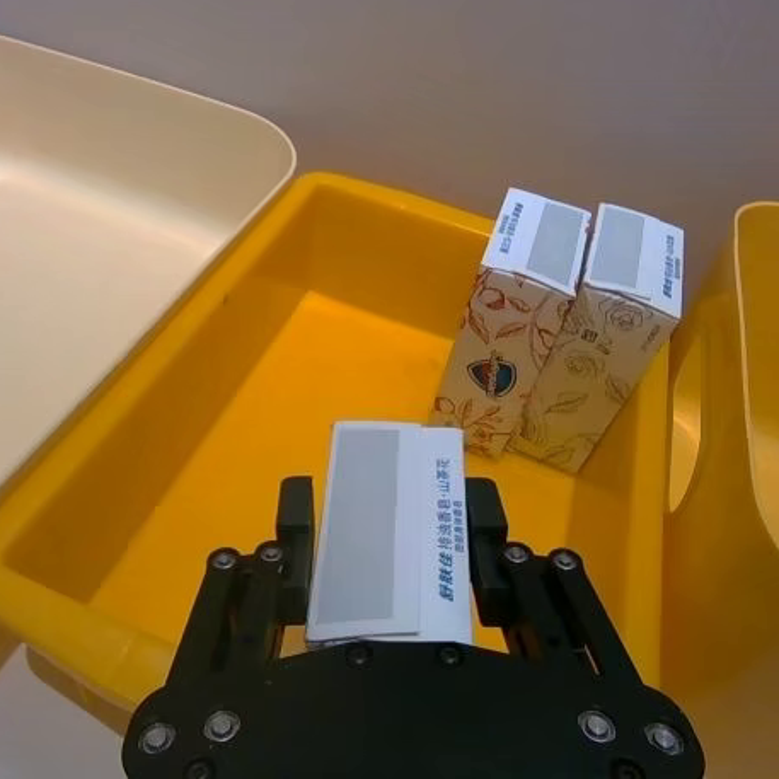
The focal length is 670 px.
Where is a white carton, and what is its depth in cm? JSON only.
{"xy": [624, 314], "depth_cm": 23.5}
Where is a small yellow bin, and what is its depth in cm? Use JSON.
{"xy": [324, 317], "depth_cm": 35.6}
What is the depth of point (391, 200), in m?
0.32
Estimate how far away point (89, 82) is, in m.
0.36
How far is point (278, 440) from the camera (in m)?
0.30
